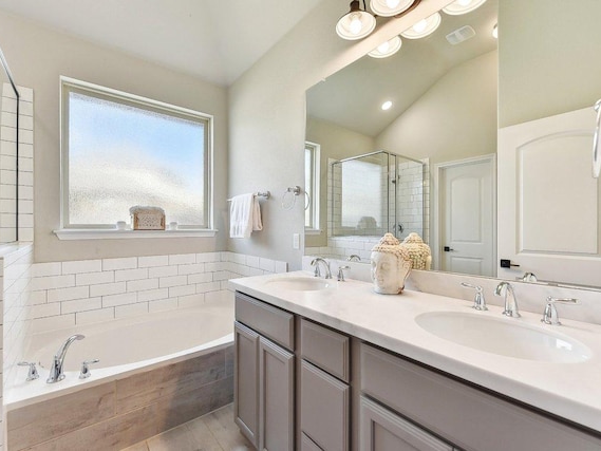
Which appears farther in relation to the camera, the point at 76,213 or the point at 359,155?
the point at 76,213

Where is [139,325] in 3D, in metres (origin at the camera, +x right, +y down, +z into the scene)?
(-1.30, 0.82, 2.39)

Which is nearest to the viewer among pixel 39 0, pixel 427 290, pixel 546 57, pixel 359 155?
pixel 546 57

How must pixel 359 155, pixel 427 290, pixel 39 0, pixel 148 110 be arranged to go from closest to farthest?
pixel 427 290, pixel 359 155, pixel 39 0, pixel 148 110

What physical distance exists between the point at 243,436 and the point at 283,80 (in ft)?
8.03

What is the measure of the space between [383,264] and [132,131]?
2439 mm

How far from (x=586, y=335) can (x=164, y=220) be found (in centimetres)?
279

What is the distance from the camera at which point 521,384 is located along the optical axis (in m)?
0.56

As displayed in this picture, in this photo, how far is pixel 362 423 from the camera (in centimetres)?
89

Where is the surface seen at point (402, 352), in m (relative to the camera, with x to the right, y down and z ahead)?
(0.28, 0.35, 0.77)

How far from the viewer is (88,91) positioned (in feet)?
7.66

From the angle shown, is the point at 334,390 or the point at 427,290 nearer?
the point at 334,390

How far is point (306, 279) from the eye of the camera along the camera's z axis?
5.76ft

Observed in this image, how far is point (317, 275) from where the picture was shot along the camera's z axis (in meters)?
1.82

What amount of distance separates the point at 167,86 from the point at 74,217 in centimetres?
136

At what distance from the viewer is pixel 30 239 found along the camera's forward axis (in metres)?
2.08

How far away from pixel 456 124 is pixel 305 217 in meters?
1.08

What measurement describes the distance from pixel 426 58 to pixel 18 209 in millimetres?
2712

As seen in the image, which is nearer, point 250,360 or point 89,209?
point 250,360

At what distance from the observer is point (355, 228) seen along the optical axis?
1.75 meters

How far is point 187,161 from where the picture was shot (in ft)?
9.34

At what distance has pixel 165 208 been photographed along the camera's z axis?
273cm

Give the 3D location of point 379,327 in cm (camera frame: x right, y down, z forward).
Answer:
(25, 32, 88)
